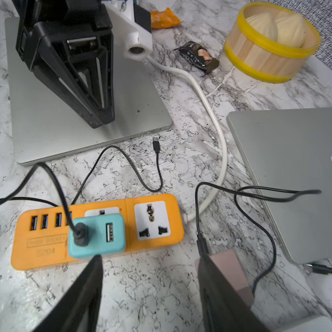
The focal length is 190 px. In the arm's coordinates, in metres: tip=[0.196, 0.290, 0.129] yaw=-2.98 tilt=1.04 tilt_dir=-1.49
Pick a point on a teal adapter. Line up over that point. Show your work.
Teal adapter: pixel (96, 236)
Going straight down, the gripper lands at: (137, 278)
Error right in the image ≈ -0.036 m
Error up in the image ≈ 0.022 m
Image right, in the arm's axes = (cos(yaw), sin(yaw)) = (cos(-2.98), sin(-2.98)) = (-0.987, -0.161)
Image up, in the arm's axes = (-sin(yaw), cos(yaw)) = (0.161, -0.987)
Move = error right × image right + error up × image up = -0.036 × (-0.987, -0.161) + 0.022 × (0.161, -0.987) = (0.039, -0.016) m
New position = tip + move = (0.196, 0.290) + (0.039, -0.016) = (0.235, 0.274) m
Length of the move = √(0.039² + (-0.016)²) = 0.042 m
Lined up to begin with (within 0.02 m)? 0.042 ≥ 0.02, so no
